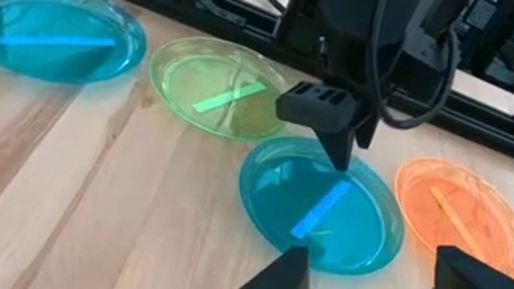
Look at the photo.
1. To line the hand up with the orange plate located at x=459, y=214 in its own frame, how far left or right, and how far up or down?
The alignment correction needed for the orange plate located at x=459, y=214 in gripper coordinates is 13.4 centimetres right and 16.5 centimetres down.
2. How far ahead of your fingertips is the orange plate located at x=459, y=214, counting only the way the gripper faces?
About 38.9 centimetres.
